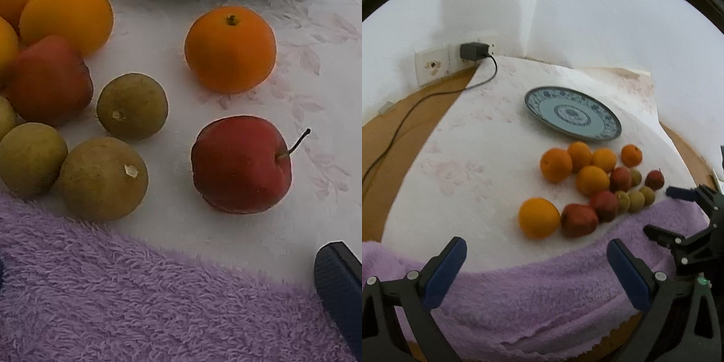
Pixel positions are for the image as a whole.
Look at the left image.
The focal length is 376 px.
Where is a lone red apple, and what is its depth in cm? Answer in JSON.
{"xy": [241, 165], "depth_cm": 10.4}
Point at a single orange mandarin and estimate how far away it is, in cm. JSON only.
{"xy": [230, 49], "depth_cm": 13.1}
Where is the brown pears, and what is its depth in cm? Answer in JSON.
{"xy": [104, 179], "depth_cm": 10.6}
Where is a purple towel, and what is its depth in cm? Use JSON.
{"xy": [128, 339], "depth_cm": 9.5}
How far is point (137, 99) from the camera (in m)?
0.125
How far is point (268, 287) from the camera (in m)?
0.105
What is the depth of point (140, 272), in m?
0.106
